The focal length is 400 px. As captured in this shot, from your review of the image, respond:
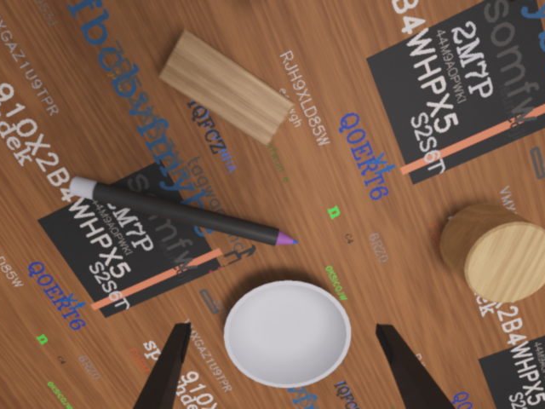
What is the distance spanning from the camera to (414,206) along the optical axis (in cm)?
26.4

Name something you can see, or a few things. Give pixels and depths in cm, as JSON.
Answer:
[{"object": "block", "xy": [226, 88], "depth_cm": 20.7}, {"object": "cylinder", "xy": [497, 252], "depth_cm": 23.3}, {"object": "marker", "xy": [178, 211], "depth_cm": 24.9}, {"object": "bowl", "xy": [287, 334], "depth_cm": 28.9}]

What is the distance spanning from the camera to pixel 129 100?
0.781 feet

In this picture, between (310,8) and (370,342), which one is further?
(370,342)

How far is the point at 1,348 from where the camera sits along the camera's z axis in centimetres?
29.3

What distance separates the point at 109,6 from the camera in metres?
0.221

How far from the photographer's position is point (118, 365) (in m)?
0.300

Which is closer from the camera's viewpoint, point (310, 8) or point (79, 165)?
point (310, 8)

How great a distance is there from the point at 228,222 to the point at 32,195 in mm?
131

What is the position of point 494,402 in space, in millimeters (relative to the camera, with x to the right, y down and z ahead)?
(173, 155, 317)

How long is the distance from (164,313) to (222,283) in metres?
0.050

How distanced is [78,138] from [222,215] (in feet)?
0.335

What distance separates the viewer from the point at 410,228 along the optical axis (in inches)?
10.57

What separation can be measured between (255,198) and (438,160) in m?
0.118

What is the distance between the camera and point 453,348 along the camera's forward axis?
0.300 meters

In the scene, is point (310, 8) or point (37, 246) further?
point (37, 246)

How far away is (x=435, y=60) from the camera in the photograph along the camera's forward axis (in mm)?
235

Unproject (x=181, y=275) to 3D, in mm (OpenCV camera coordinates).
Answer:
(-64, 50, 276)
